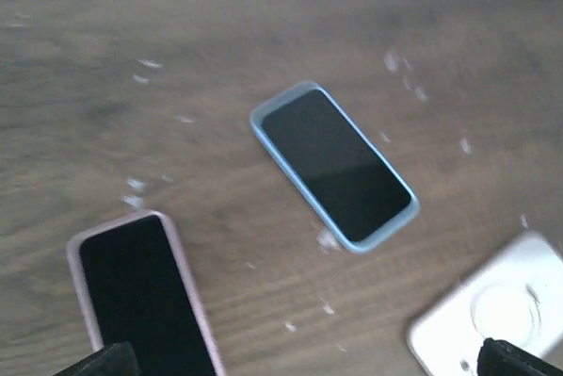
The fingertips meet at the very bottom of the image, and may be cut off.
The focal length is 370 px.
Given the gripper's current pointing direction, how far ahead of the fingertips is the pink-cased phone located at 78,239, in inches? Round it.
7
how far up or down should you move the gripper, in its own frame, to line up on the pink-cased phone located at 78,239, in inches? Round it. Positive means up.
-2
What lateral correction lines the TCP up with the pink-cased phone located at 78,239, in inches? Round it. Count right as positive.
-7
